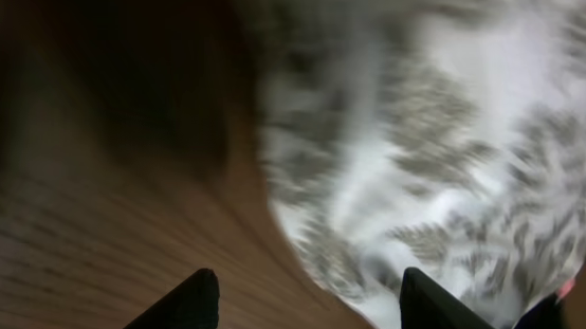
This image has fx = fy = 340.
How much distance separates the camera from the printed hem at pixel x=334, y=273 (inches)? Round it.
around 6 in
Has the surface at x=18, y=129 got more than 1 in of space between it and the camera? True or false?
true
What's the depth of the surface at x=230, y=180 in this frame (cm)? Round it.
around 13 cm
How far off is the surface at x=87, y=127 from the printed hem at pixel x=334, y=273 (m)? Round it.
around 0.11 m
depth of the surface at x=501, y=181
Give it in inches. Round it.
around 6 in
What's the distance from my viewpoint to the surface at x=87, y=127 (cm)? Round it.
around 9 cm
